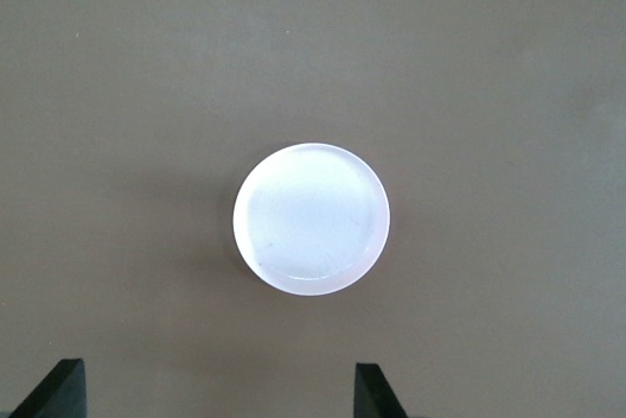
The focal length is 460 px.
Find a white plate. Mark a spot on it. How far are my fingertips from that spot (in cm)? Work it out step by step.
Where the fingertips would meet: at (224, 373), depth ~ 16.4 cm
White plate: at (311, 215), depth ~ 55.7 cm
Ahead = object depth - fingertip depth = 55.7 - 16.4 = 39.3 cm
Right of the fingertips ~ 7.9 cm
Down from the fingertips ~ -4.9 cm
Distance = sqrt(ahead**2 + right**2 + down**2) = sqrt(39.3**2 + 7.9**2 + (-4.9)**2) = 40.4 cm
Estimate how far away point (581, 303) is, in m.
0.580
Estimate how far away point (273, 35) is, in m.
0.524
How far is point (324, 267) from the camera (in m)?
0.568
